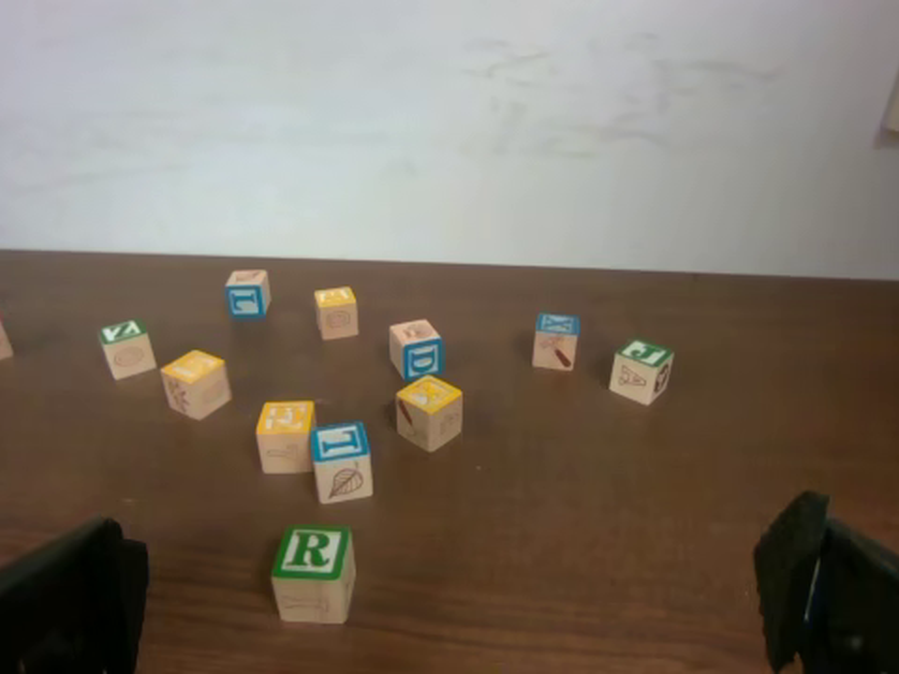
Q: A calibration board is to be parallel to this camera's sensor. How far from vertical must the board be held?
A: approximately 30 deg
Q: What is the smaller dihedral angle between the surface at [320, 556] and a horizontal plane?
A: approximately 1 deg
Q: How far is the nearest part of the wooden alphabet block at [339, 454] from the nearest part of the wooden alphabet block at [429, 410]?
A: approximately 36 millimeters
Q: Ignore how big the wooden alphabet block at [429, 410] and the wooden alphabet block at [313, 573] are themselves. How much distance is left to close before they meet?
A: approximately 97 millimeters
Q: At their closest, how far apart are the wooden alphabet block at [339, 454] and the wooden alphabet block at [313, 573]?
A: approximately 46 millimeters
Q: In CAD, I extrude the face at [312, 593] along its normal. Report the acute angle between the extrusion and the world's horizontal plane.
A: approximately 1 deg
